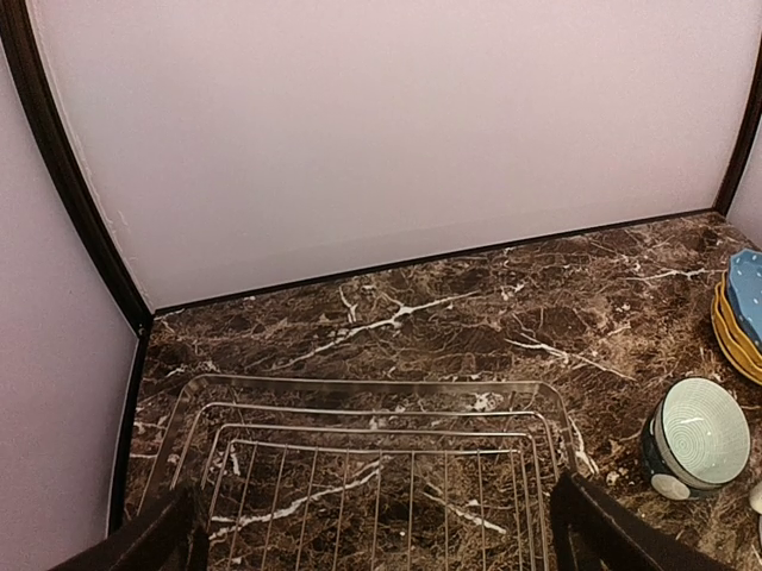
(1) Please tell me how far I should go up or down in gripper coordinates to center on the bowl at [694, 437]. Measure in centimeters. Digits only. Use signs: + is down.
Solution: 16.3
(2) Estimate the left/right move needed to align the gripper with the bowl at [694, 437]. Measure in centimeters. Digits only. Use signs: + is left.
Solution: -30.9
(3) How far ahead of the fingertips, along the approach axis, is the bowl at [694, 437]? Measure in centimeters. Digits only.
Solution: 14.5
